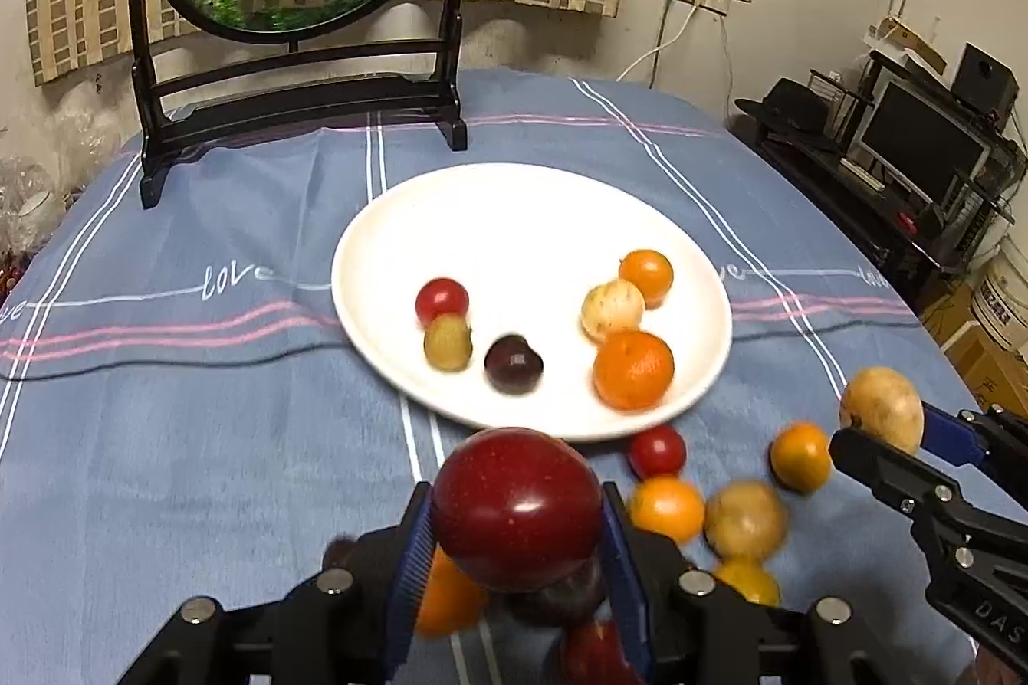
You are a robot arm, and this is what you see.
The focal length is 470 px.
Relative to the dark red fruit at (x=515, y=496), the white plate at (x=528, y=240) is, in the camera's directions, 11 millimetres right, 125 millimetres up and 251 millimetres forward.
Pushing the dark red fruit at (x=515, y=496) to the red cherry tomato at (x=443, y=296) moves it, in depth from the camera, farther
The red cherry tomato at (x=443, y=296) is the target; the vertical direction the dark red fruit at (x=515, y=496) needs to travel in the image is up.
